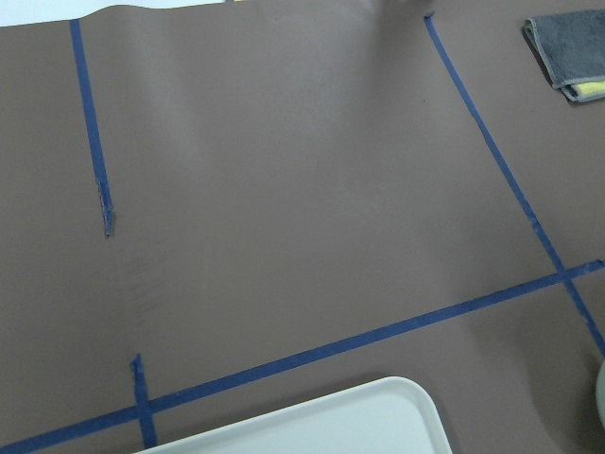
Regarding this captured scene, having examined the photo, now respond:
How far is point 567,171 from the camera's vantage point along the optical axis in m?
0.48

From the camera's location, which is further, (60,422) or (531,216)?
(531,216)

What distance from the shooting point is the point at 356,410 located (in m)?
0.35

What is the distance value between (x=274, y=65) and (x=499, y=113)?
0.26 m

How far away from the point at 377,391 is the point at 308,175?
205 mm

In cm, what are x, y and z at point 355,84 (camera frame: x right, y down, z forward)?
(5.8, -15.8, 48.1)

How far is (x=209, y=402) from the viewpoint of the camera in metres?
0.34

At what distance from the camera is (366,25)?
0.52 m

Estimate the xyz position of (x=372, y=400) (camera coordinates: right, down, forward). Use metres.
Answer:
(0.057, 0.139, 0.357)

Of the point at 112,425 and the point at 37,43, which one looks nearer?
the point at 112,425

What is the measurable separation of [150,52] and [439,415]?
44.3 centimetres

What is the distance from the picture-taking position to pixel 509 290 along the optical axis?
1.358ft

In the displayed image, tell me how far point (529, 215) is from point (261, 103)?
11.73 inches

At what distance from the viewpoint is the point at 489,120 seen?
1.604ft

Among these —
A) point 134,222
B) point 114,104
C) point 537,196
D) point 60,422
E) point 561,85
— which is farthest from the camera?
point 561,85

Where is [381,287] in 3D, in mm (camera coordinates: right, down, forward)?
(71, 52, 397)

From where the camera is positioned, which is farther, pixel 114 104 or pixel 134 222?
pixel 114 104

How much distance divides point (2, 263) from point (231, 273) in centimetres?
18.5

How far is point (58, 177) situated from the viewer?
39.1 centimetres

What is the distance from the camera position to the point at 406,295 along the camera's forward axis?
397mm

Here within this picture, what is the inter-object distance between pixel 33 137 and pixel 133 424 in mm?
270

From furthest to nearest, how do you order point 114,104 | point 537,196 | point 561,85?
1. point 561,85
2. point 537,196
3. point 114,104

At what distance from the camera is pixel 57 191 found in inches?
15.22
